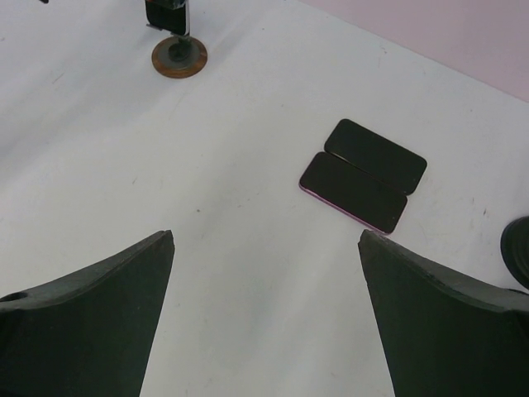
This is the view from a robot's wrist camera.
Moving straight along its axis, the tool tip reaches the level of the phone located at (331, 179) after 23.1 cm.
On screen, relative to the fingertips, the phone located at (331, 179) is higher.
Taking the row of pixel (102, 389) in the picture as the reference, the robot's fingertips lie above it.
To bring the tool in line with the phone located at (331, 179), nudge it right.
